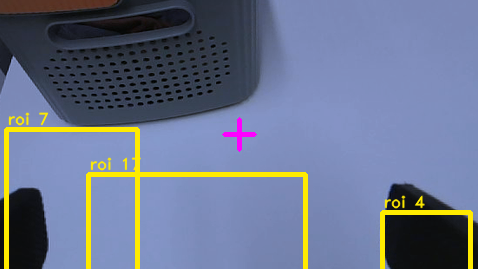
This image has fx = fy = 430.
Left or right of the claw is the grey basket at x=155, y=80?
left
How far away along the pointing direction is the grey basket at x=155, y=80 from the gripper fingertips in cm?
28.5
